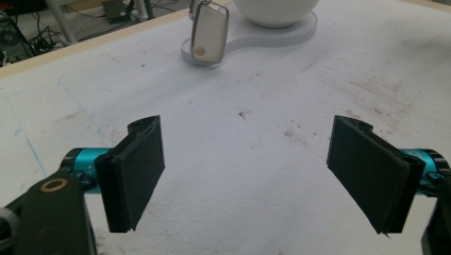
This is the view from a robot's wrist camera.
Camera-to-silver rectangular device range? 274 mm
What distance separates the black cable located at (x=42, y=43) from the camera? 1540 mm
